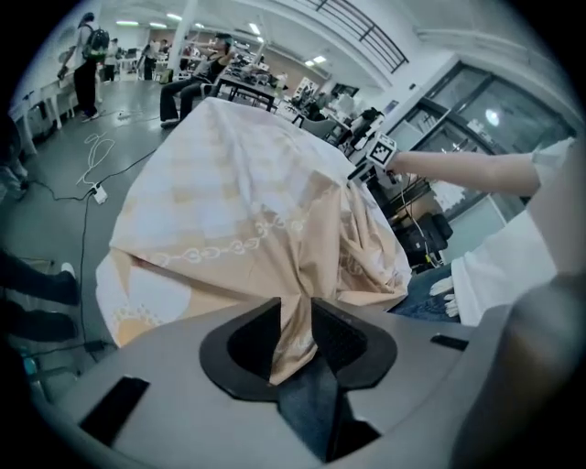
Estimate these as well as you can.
Query: What's the camera's distance to the surface at <354, 144>?
Result: About 284 cm from the camera.
Query: The surface at <353, 118>: less than 500 cm from camera? Return a boolean.
Result: True
Query: Next, the distance between the surface at <353, 118> and the surface at <406, 192>.
Result: The distance is about 258 cm.
Query: need distance the surface at <360, 152> to the surface at <353, 125>
Result: Roughly 71 cm.
Query: Distance between the surface at <354, 144> and the surface at <330, 116> please
Result: Somewhere around 88 cm.
Query: Looking at this photo, what's the depth of the surface at <353, 125>?
Result: About 284 cm from the camera.
